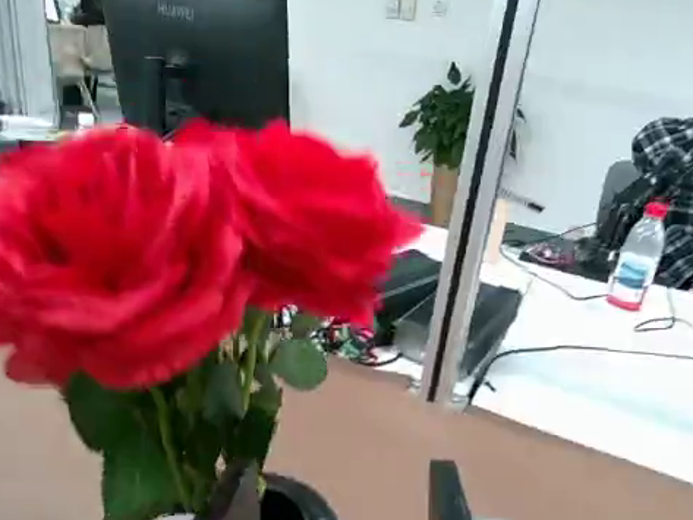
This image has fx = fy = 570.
Prompt: Determine the distance from the monitor at (195, 54) to pixel (544, 286). (Use "absent" if it's out of view.)
Response: 822 mm or so.

Prompt: Compute the depth of pixel (227, 441) in camera coordinates.
Response: Roughly 236 mm.

Prompt: how far apart pixel (573, 402) and pixel (556, 418)
Response: Estimated: 58 mm.

